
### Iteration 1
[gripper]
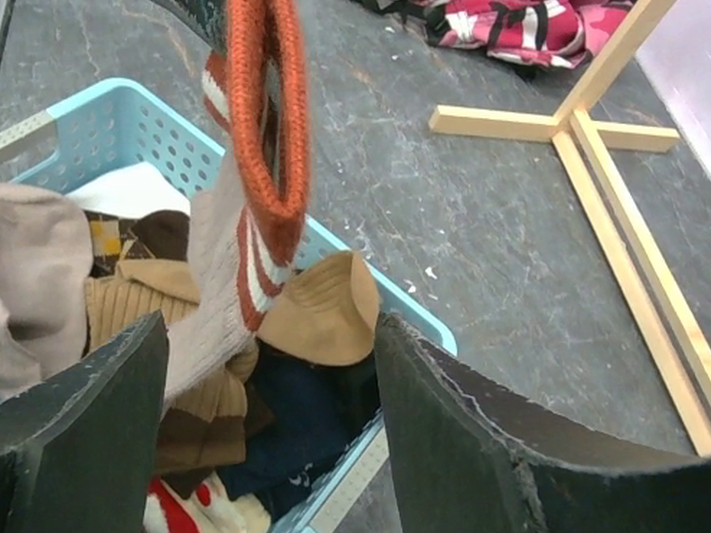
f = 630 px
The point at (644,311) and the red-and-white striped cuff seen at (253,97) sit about 50cm from each other.
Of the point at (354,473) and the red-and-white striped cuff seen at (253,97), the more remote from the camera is the point at (354,473).
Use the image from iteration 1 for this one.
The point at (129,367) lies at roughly 11cm from the camera.
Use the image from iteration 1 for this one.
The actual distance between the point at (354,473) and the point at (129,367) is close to 22cm.

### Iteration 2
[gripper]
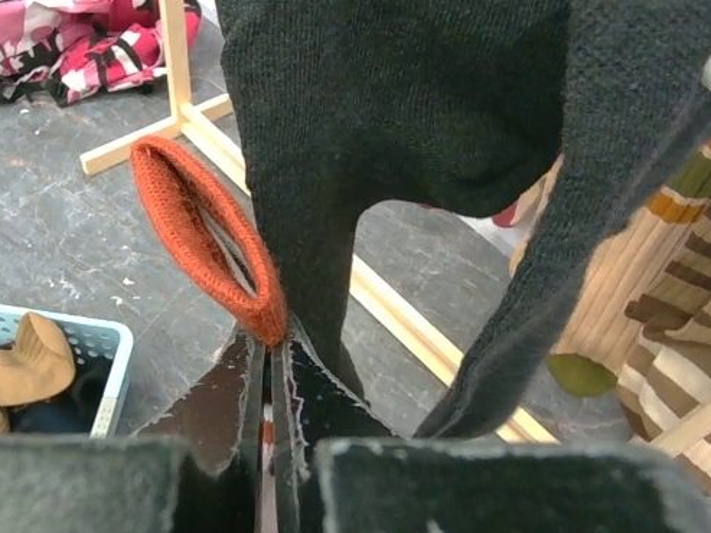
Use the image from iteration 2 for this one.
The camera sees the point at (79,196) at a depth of 67cm.
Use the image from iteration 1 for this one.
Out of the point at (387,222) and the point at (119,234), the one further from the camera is the point at (387,222).
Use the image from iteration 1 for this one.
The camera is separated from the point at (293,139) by 12cm.
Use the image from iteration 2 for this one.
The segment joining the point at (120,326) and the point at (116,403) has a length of 7cm.
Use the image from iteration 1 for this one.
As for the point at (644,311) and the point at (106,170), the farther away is the point at (644,311).
